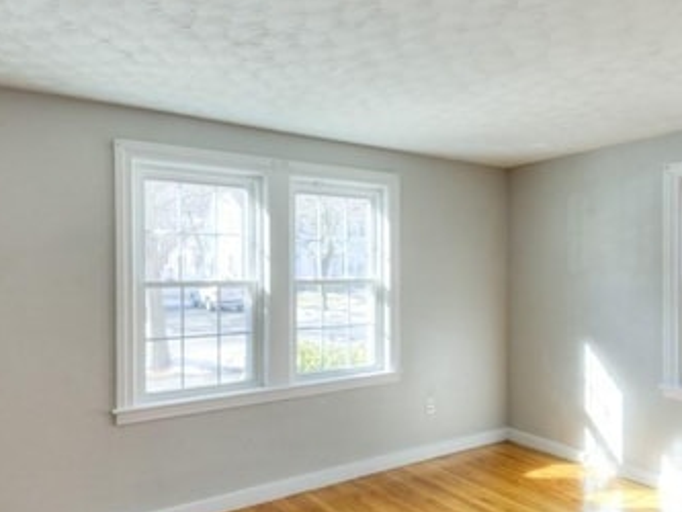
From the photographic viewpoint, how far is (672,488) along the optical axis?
3.53m

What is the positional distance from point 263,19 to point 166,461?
93.9 inches

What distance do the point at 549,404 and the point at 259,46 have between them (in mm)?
3483

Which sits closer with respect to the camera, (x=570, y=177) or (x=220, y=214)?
(x=220, y=214)

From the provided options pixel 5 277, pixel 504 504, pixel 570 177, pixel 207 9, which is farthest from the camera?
pixel 570 177

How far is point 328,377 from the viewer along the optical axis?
386 cm

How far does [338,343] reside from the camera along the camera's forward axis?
3983 mm

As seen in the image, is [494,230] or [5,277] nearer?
[5,277]

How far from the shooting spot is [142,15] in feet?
7.12

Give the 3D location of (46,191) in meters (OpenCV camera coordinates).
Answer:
(-1.49, -0.31, 2.95)

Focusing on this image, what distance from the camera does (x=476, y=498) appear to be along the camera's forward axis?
11.4ft

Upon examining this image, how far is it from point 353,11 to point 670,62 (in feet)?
4.86

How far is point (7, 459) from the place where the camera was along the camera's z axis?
273cm

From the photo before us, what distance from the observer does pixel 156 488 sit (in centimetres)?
312

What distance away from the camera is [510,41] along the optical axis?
2.38 m

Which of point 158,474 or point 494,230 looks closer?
point 158,474

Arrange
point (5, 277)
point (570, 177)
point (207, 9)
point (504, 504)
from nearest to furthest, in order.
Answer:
point (207, 9) → point (5, 277) → point (504, 504) → point (570, 177)

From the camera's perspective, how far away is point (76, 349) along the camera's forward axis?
295 centimetres

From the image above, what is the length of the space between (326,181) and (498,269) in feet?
5.88

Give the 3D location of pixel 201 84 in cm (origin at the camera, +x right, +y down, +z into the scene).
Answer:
(-67, -82, 288)

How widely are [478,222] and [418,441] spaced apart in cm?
184

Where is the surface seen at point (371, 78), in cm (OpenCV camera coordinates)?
(15, -82, 279)

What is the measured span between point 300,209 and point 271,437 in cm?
152
